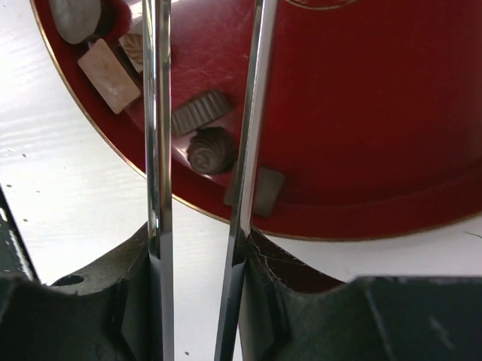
Query: For someone behind the camera facing the same way, is the red plate seen at 392,144 on their right-hand side?
Result: yes
Query: In a horizontally flipped, selfie-style version of this photo, is the red plate seen at 392,144 on the right or left?
Result: left
